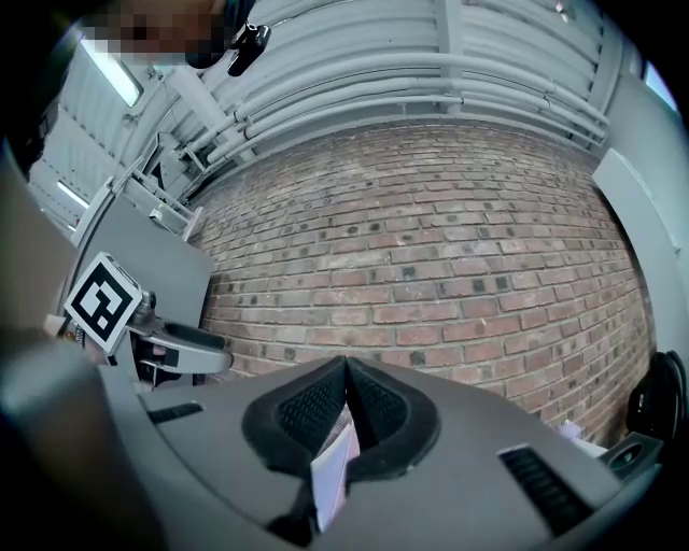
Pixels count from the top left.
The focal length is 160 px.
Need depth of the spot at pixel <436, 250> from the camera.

roughly 45.2 centimetres

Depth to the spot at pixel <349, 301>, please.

roughly 46.6 centimetres

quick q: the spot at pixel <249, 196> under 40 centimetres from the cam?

no

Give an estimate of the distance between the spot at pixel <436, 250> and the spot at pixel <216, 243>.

roughly 109.5 centimetres

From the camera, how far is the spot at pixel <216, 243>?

roughly 80.3 centimetres

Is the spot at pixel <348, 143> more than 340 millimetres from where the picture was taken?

yes

